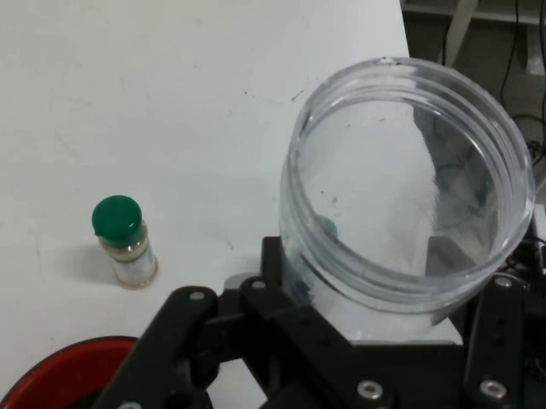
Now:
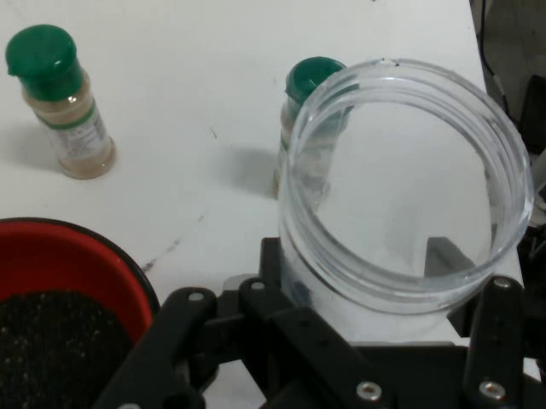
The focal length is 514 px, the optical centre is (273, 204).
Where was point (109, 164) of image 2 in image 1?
[154, 276]
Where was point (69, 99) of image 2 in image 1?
[135, 244]
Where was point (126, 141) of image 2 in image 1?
[164, 255]
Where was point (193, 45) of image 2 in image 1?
[209, 170]
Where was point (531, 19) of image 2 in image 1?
[487, 75]
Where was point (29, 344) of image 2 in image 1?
out of view
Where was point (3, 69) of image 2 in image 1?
[63, 198]
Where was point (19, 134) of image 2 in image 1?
[82, 254]
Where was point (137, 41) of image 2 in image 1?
[166, 169]
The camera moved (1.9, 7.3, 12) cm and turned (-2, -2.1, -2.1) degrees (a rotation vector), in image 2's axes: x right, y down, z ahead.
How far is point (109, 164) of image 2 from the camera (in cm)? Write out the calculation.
In image 1: (154, 276)
Lens distortion: small
Without the rotation = (154, 276) rotated by (2, 2.1, 2.1) degrees = (172, 253)
Shift in y = 253 − 164 = 89 px
Pixels from centre = 253 − 204 = 49 px
Depth = (focal length × move down − pixels from centre × move ahead) / shift = (514 × 7.3 − 49 × 12) / 89 = (3752.2 − 588) / 89 = 3164.2 / 89 = 35.6 cm
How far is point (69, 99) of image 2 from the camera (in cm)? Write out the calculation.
In image 1: (135, 244)
Lens distortion: small
Without the rotation = (135, 244) rotated by (2, 2.1, 2.1) degrees = (154, 221)
Shift in y = 221 − 99 = 122 px
Pixels from centre = 221 − 204 = 17 px
Depth = (focal length × move down − pixels from centre × move ahead) / shift = (514 × 7.3 − 17 × 12) / 122 = (3752.2 − 204) / 122 = 3548.2 / 122 = 29.1 cm
